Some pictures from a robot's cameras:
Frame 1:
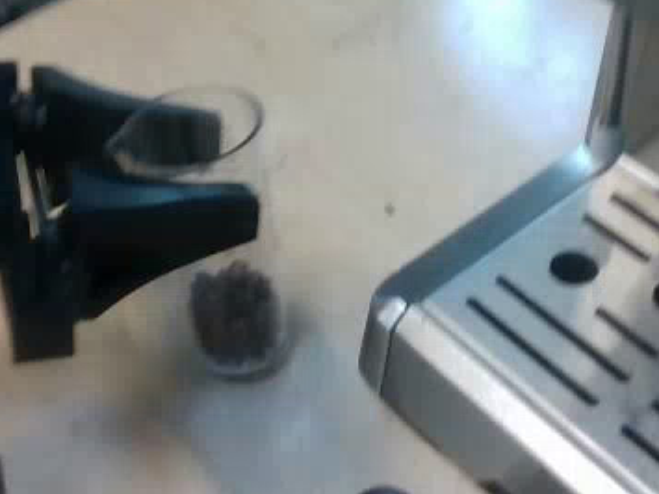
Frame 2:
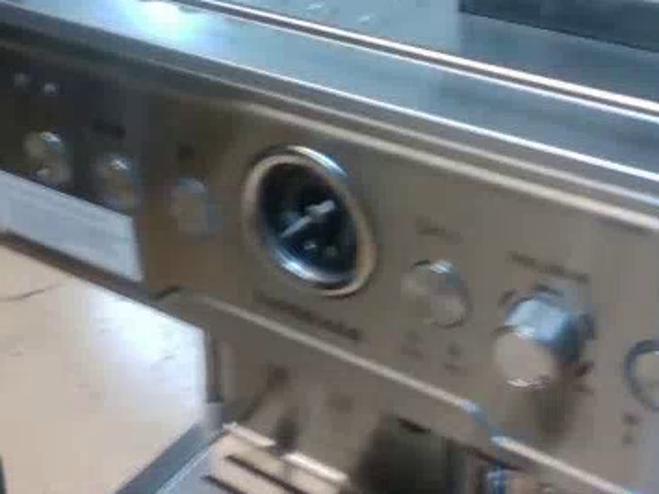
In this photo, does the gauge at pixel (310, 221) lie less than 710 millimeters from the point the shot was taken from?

yes

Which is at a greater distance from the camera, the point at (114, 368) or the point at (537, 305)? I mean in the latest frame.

the point at (114, 368)

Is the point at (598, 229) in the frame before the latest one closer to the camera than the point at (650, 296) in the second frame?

no

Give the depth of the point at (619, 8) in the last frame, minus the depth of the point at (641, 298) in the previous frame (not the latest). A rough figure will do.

-142 millimeters

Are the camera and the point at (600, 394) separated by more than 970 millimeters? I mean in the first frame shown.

no

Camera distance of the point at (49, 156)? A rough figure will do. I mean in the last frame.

359 millimeters

